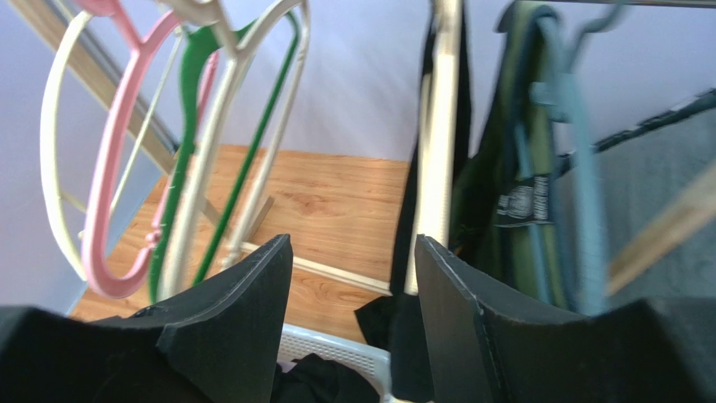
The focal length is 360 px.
For this image, determine the depth of point (x=83, y=145). [cm] Answer in JSON. Answer: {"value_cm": 78.2}
How do point (x=443, y=297) and point (x=307, y=303) compare, which is closer to the camera? Answer in JSON. Answer: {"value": "point (x=443, y=297)"}
Give me the range from the camera to point (x=516, y=140). [cm] Answer in JSON. Answer: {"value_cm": 30.7}
How far into the scene is point (x=222, y=363), counting from the camera? [cm] Answer in JSON. Answer: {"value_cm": 7.4}
